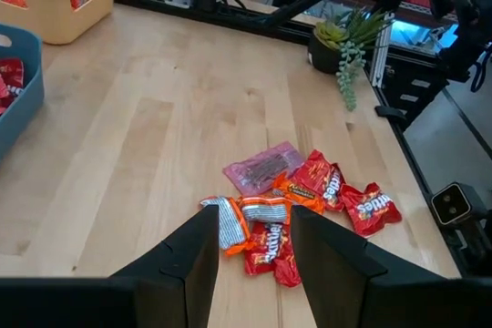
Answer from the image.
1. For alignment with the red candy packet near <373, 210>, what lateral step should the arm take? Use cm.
right 16.1 centimetres
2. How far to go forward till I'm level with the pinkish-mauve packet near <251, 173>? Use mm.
about 256 millimetres
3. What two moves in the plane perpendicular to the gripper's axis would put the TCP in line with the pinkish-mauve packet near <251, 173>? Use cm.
right 1.3 centimetres, down 8.1 centimetres
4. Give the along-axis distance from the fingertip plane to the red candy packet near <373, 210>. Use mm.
about 225 millimetres
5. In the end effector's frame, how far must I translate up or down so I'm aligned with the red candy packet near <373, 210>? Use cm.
down 11.7 centimetres
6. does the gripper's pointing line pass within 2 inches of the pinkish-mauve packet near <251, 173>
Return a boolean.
false
